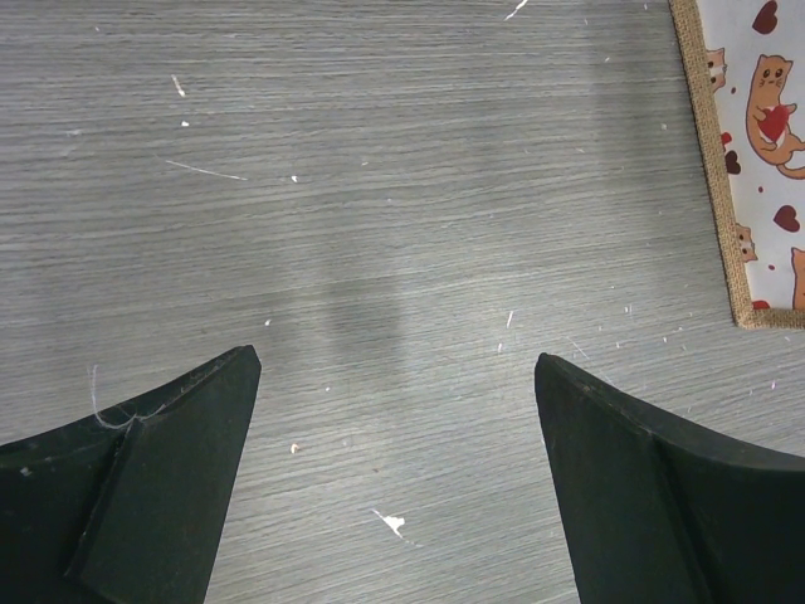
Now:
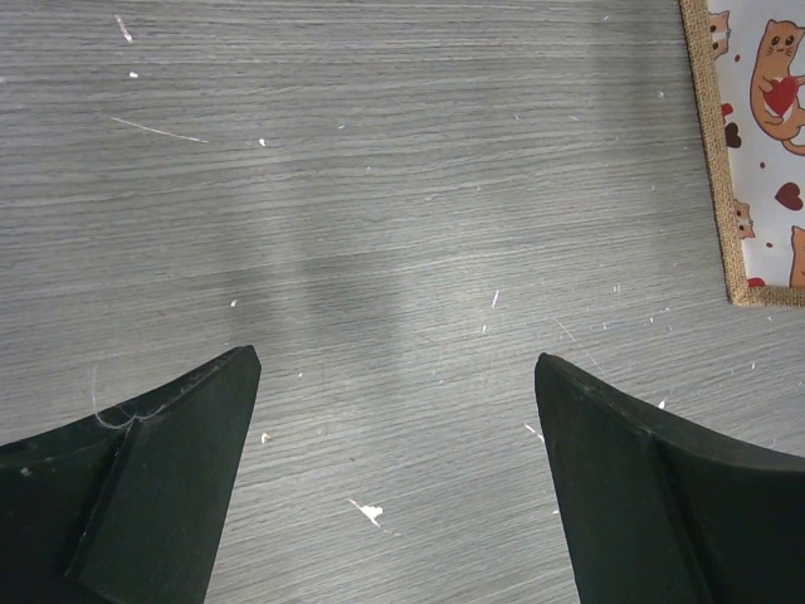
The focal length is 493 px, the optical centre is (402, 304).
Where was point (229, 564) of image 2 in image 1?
[260, 569]
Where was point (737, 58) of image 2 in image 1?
[733, 90]
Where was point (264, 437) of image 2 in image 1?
[294, 447]
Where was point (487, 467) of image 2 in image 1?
[506, 481]
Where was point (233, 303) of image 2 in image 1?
[267, 323]
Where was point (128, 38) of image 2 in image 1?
[182, 93]
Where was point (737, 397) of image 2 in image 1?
[758, 416]
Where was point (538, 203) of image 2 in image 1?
[549, 228]
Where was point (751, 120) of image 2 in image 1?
[748, 147]
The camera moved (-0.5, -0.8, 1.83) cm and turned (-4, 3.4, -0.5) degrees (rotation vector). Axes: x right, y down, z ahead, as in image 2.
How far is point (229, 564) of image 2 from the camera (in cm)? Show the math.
Same point in image 1: (260, 569)
Lens distortion: small
Corrected for the turn = (260, 569) rotated by (4, -3.4, 0.5) degrees = (231, 529)
Parallax in y = 529 - 564 = -35 px
Pixels from centre = 529 - 304 = 225 px
Depth = (focal length * move down - pixels from centre * move ahead) / parallax = (493 * (-0.8) - 225 * 1.83) / (-35) = (-394.4 - 411.75) / (-35) = -806.15 / (-35) = 23.0 cm
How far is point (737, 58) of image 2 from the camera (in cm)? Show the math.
Same point in image 1: (733, 90)
Lens distortion: small
Corrected for the turn = (733, 90) rotated by (4, -3.4, 0.5) degrees = (704, 60)
Parallax in x = 704 - 737 = -33 px
Pixels from centre = 704 - 402 = 302 px
Depth = (focal length * move right - pixels from centre * move ahead) / parallax = (493 * (-0.5) - 302 * 1.83) / (-33) = (-246.5 - 552.66) / (-33) = -799.16 / (-33) = 24.2 cm
